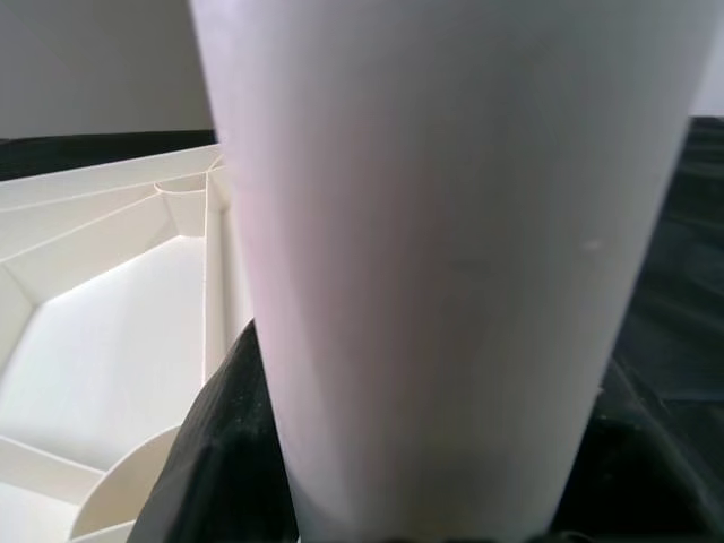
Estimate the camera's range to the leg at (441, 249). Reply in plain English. The distance between the lens and the leg at (441, 249) is 4.8 cm.
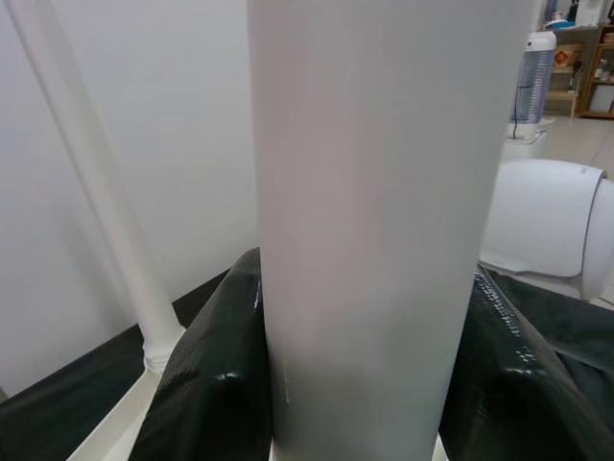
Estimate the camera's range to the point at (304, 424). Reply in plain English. The distance between the lens and the point at (304, 424) is 6.4 cm.
